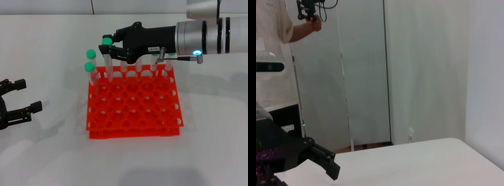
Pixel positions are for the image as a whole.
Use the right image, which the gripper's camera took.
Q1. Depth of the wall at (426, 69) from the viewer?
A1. 107.7 cm

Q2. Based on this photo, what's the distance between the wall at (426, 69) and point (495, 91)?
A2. 53.7 cm

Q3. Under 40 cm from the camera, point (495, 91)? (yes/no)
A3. No

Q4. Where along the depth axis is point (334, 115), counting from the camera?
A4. 190.3 cm

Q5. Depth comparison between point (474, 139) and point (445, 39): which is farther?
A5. Point (445, 39)

